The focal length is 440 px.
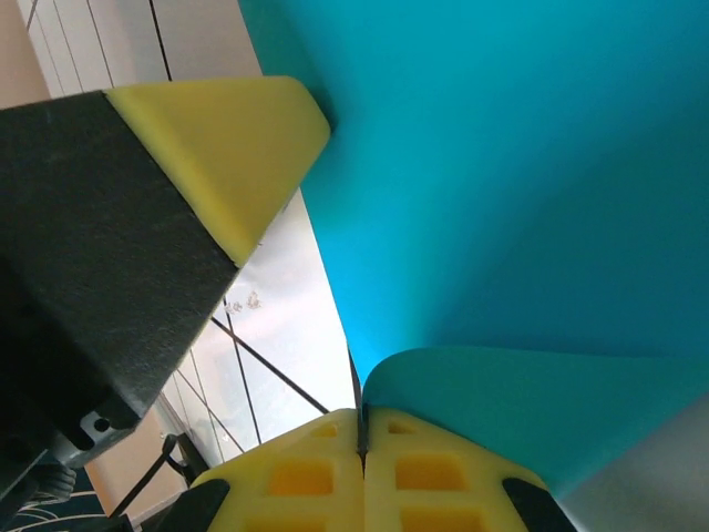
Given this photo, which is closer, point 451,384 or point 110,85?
point 451,384

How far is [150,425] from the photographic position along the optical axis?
0.678 m

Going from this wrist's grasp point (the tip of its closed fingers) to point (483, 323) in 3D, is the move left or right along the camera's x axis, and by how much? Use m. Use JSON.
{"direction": "right", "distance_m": 0.022}

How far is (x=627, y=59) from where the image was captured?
0.166 ft

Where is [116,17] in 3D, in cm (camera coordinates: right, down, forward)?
(-10.8, -11.5, 19.7)

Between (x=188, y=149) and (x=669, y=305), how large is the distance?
7.5cm

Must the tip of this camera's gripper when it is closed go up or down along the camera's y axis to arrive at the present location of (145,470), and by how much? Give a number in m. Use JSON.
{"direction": "down", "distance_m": 0.282}

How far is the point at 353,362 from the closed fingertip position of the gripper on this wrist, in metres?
0.035

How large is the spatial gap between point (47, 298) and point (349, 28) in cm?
7.3

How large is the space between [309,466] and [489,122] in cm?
6.2

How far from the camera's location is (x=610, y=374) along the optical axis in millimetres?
62

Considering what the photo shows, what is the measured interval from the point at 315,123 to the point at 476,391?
0.063m

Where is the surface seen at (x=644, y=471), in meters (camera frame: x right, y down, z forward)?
(0.044, 0.030, 0.066)

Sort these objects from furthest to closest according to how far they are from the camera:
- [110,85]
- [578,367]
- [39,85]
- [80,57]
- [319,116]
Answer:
[39,85]
[80,57]
[110,85]
[319,116]
[578,367]

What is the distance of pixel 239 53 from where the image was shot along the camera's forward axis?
121 mm

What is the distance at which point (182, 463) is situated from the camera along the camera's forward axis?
1.542ft

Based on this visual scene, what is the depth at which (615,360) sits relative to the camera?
0.062 meters

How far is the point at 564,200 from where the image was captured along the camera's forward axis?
62 millimetres

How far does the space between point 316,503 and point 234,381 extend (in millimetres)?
193

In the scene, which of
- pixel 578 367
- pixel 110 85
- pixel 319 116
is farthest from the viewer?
pixel 110 85

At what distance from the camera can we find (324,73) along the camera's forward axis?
9.5 cm

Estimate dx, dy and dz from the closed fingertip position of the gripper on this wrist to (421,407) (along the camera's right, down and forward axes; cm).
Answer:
(1.1, -0.8, -1.0)

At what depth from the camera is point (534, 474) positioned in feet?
0.209

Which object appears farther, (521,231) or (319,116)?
(319,116)

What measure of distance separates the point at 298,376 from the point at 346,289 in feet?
0.200

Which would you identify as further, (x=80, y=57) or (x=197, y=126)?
(x=80, y=57)

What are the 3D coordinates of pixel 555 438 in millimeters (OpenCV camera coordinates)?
(31, 26, 67)
